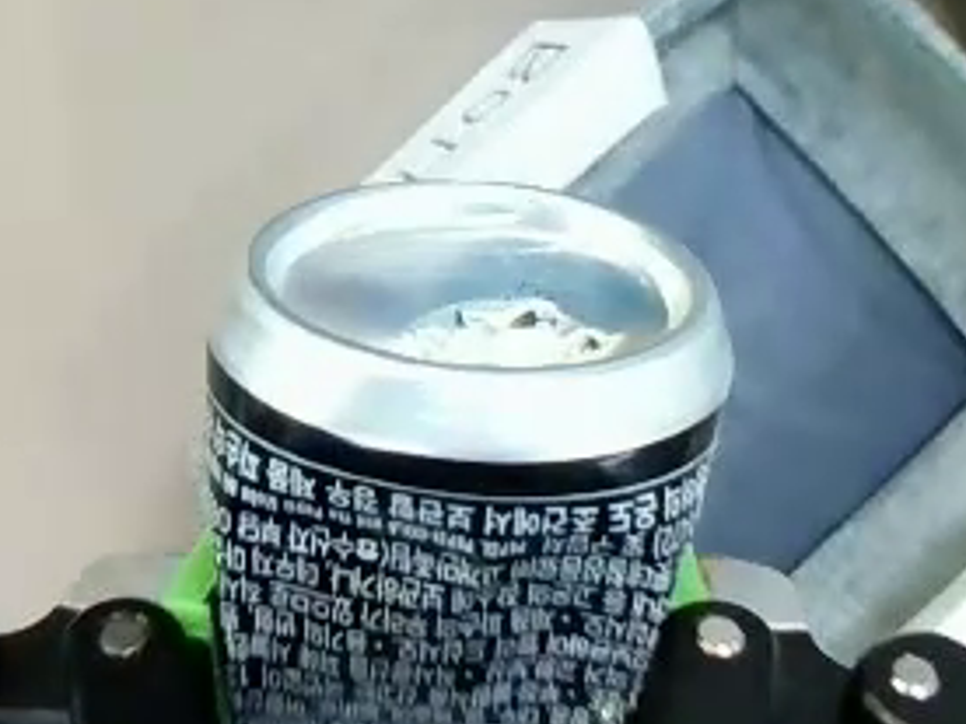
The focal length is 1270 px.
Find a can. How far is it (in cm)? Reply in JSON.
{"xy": [467, 379], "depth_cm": 9.7}
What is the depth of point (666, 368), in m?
0.099
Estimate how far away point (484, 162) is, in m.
0.412
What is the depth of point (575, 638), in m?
0.102
